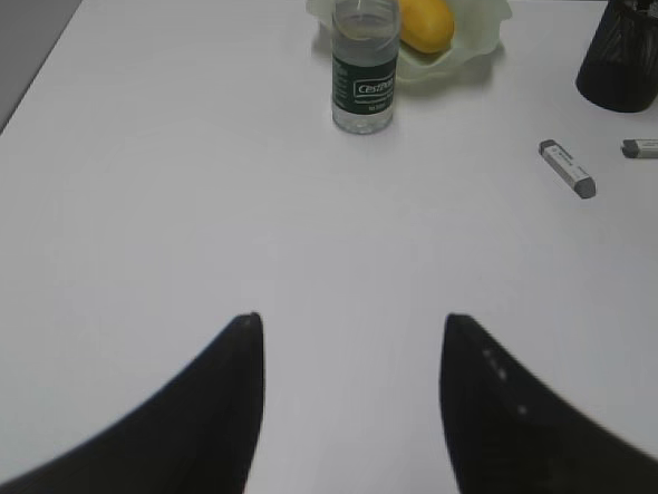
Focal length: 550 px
Query: Which way, up or down in the image, would the bottle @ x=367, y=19 have to slide to end up at the eraser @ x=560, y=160?
Result: down
Query: Which side of the image would the eraser move toward on its way to the bottle, the left or the right?
Result: left
